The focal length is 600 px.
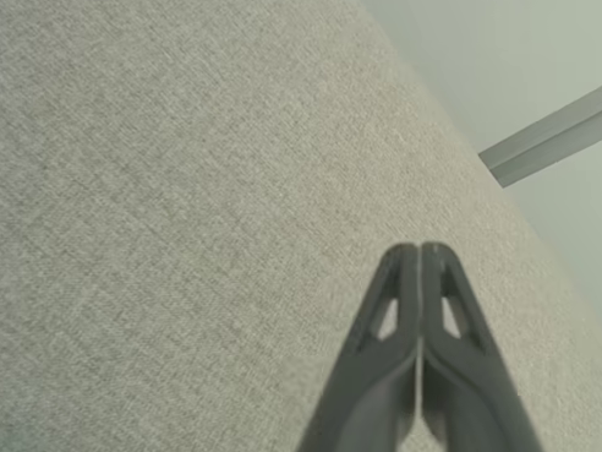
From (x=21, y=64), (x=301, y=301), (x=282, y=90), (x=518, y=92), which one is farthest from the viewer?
(x=518, y=92)

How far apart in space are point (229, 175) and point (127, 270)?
0.059 m

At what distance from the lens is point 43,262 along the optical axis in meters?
0.170

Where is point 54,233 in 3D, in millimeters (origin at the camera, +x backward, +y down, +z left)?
(-176, 2, 66)

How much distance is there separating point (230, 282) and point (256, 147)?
63 millimetres

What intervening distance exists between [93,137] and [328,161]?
0.367 feet

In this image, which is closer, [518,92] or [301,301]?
[301,301]

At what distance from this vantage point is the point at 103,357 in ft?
0.561

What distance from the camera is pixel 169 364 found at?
0.183 m

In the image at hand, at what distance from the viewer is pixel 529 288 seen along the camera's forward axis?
383 mm

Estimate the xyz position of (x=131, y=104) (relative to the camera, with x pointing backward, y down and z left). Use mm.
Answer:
(-212, -40, 55)

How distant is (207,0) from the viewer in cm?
26.7

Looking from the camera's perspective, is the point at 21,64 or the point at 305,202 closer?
the point at 21,64

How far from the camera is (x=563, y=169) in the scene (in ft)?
2.384

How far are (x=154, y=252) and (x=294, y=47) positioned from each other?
0.150 meters

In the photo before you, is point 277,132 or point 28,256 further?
point 277,132

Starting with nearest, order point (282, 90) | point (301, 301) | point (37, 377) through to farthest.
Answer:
point (37, 377)
point (301, 301)
point (282, 90)

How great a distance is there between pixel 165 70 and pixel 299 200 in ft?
0.230

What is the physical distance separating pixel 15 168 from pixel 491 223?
293 millimetres

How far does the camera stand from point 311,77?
0.982 ft

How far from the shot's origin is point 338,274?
24.9 centimetres

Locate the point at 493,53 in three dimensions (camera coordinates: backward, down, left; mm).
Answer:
(-674, -201, -223)

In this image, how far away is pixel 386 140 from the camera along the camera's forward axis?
1.083 ft
